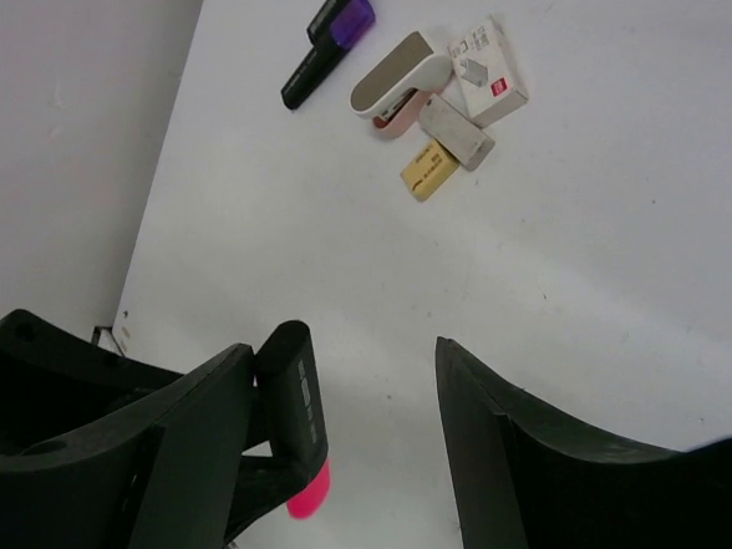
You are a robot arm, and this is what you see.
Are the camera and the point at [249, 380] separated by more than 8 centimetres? yep
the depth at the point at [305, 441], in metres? Close to 0.169 metres.
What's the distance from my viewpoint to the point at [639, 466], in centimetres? It's roughly 4.1 centimetres from the lens.
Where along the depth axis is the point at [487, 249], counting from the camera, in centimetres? Depth: 28.5 centimetres.
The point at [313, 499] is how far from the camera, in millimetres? 199 millimetres or so.
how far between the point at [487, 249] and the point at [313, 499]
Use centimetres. 16.5 centimetres or so.
